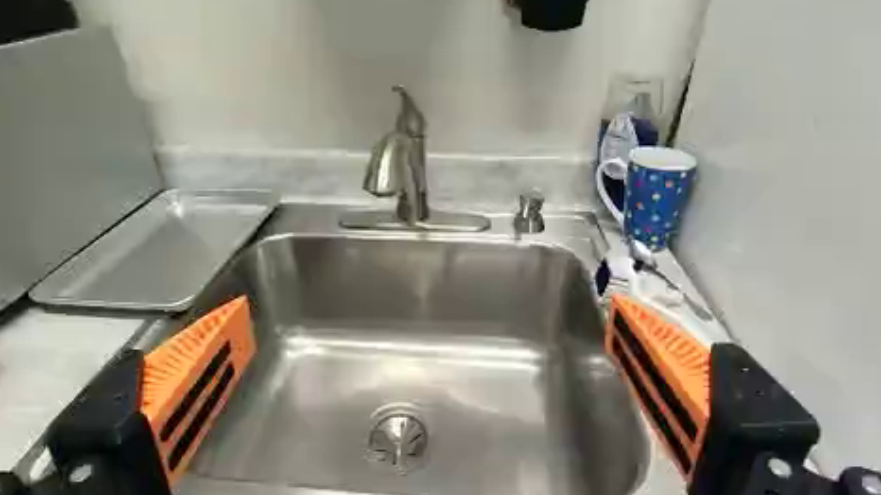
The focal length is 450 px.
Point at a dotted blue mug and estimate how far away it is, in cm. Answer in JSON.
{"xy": [658, 172], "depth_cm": 63.1}
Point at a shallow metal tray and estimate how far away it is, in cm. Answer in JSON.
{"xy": [157, 257], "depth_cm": 70.3}
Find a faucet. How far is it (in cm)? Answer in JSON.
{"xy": [397, 157], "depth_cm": 54.1}
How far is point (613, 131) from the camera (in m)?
0.724
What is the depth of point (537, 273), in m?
0.733
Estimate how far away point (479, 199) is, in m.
0.843
